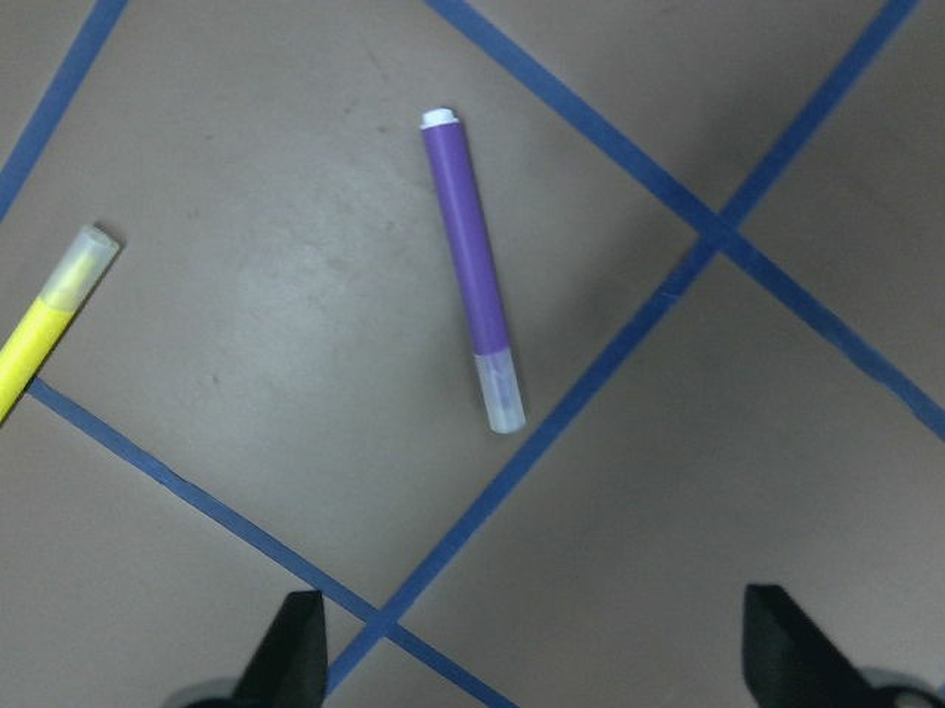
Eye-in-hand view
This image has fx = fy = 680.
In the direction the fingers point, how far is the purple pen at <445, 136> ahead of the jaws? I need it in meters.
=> 0.111 meters
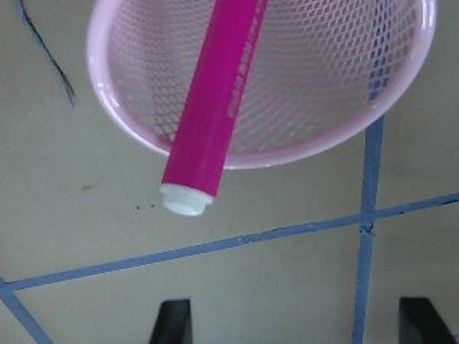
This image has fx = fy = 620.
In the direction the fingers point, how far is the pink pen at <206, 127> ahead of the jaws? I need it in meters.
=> 0.011 meters
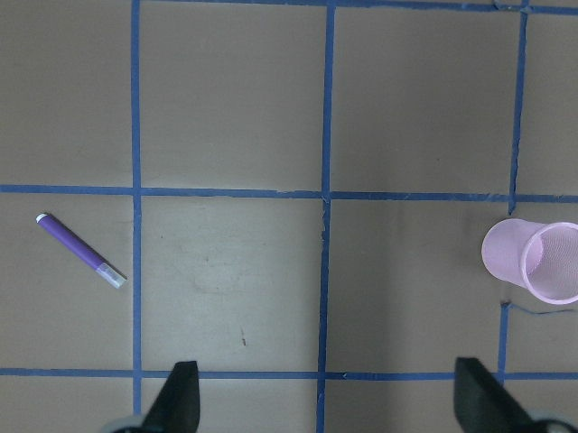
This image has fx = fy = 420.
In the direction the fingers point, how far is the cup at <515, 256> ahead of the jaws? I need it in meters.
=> 0.299 meters
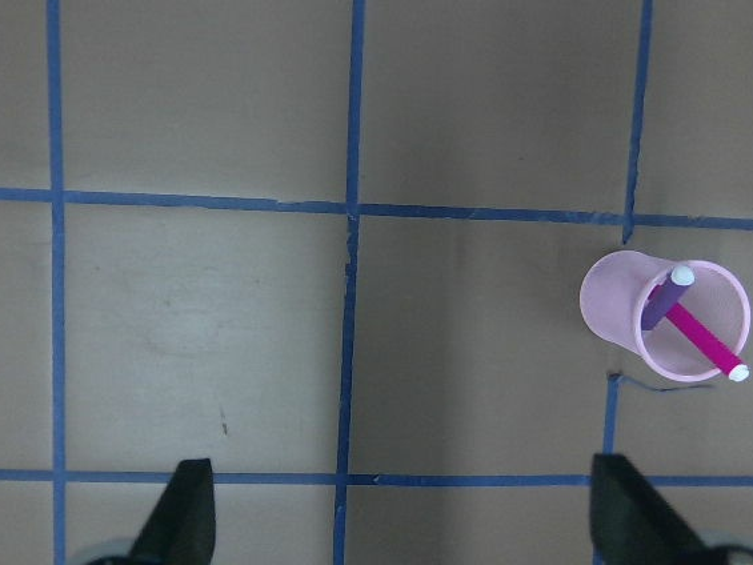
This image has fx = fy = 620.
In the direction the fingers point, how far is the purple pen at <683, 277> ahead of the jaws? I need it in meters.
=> 0.276 meters
